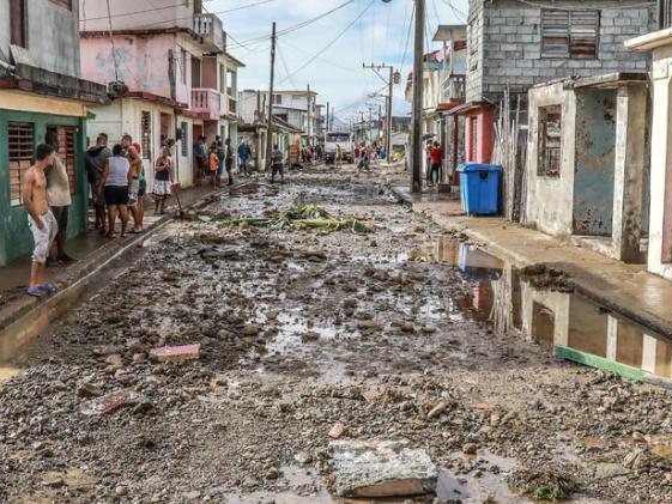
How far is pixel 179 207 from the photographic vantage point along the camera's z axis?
22.8 meters

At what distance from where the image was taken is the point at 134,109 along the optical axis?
26.5 metres

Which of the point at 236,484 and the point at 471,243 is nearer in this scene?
the point at 236,484

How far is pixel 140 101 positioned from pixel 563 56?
12367 millimetres

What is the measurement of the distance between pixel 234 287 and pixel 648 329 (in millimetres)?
5092

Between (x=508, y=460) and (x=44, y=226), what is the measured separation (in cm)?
688

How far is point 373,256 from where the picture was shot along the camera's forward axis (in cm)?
1503

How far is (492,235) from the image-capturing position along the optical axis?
1746 centimetres

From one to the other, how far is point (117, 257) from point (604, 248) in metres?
7.73

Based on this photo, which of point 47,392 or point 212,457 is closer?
point 212,457

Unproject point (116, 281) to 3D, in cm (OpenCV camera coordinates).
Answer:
(-294, 40, 1232)

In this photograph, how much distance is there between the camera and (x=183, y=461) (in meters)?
5.45

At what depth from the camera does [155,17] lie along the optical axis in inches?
1279

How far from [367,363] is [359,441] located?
7.39ft

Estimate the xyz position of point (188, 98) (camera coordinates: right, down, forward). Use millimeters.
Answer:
(-5741, -5974, 35816)

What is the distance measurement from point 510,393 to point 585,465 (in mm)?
1524

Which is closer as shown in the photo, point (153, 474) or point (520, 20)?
point (153, 474)

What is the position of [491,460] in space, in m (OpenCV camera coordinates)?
(0.93, 1.24, 5.51)

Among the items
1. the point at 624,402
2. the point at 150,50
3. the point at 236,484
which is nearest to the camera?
the point at 236,484

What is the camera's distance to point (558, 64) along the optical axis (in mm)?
26621

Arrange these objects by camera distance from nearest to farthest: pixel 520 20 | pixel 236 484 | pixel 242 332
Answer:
pixel 236 484, pixel 242 332, pixel 520 20

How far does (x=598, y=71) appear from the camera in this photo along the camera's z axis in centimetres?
2660

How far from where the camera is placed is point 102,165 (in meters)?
16.6
